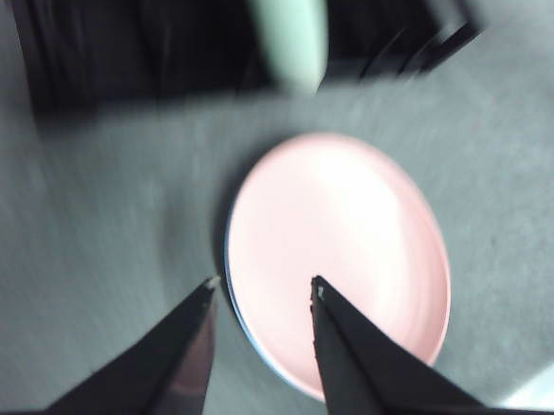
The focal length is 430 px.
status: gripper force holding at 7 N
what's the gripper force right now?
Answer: 7 N
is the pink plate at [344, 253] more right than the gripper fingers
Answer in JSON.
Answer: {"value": true}
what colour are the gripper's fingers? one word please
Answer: black
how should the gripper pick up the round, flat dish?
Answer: pinch it gently by the rim
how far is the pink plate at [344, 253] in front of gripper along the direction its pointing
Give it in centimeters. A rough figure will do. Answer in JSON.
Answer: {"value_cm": 23}
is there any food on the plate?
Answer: no, the plate is empty.
